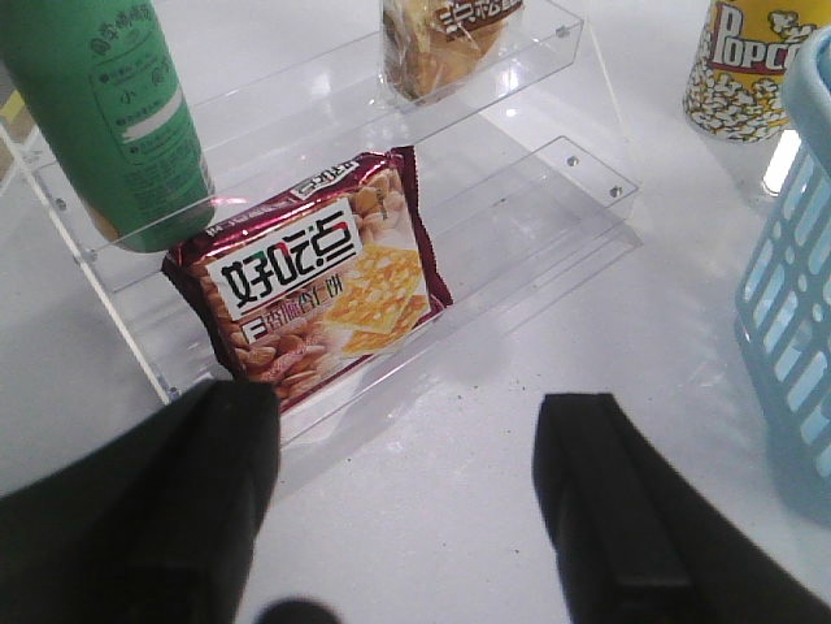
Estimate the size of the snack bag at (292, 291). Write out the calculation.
Real span: about 13.4 cm
Opposite edges: (211, 338), (419, 220)
Apparent span = sqrt((419 - 211)^2 + (338 - 220)^2) = 239 px
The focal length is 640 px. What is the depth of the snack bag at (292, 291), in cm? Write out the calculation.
Distance from the camera = focal length * real span / apparent span = 640 * 13.4 / 239 = 35.9 cm
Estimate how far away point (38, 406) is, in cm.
40.0
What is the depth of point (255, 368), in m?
0.344
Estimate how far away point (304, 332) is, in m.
0.353
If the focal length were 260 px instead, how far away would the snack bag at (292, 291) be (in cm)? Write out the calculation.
Distance from the camera = focal length * real span / apparent span = 260 * 13.4 / 239 = 14.6 cm
